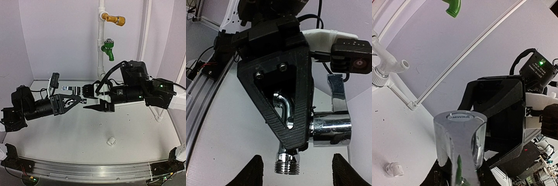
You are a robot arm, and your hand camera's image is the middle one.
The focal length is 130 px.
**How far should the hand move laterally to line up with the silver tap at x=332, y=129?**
2.3 cm right

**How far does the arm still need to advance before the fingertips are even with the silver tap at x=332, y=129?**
0.9 cm

